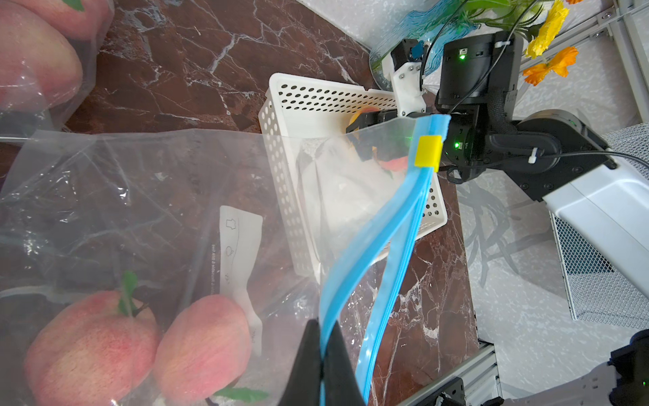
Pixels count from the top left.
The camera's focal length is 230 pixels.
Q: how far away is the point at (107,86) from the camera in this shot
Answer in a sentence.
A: I'd say 25.0 centimetres.
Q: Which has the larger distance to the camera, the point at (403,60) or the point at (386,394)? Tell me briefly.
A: Probably the point at (386,394).
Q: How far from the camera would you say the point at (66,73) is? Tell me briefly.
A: 19.6 centimetres from the camera.
